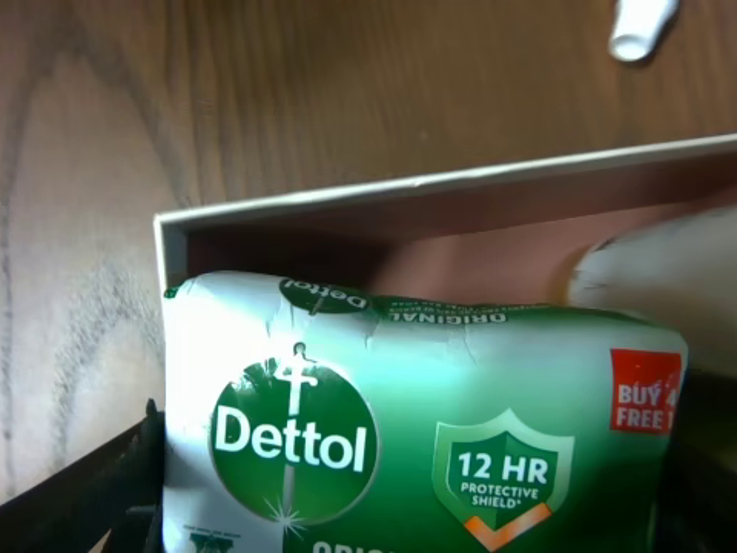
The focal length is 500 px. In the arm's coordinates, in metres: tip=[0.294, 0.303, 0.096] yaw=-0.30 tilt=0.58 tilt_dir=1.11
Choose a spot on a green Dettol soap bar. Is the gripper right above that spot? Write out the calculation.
Green Dettol soap bar: at (398, 424)
Going straight down, the gripper lands at: (404, 457)
Error right in the picture ~ -0.003 m
Error up in the picture ~ 0.010 m
Picture right, in the arm's axes = (cos(yaw), sin(yaw)) = (cos(-0.30), sin(-0.30)) = (0.955, -0.296)
Picture up, in the arm's axes = (-sin(yaw), cos(yaw)) = (0.296, 0.955)
Move = error right * picture right + error up * picture up = -0.003 * (0.955, -0.296) + 0.010 * (0.296, 0.955) = (0.000, 0.010) m
Goal = tip + move = (0.294, 0.303) + (0.000, 0.010) = (0.294, 0.313) m
Length of the move = sqrt(0.000**2 + 0.010**2) = 0.010 m
Lined up (within 0.02 m)? 0.010 < 0.02, so yes
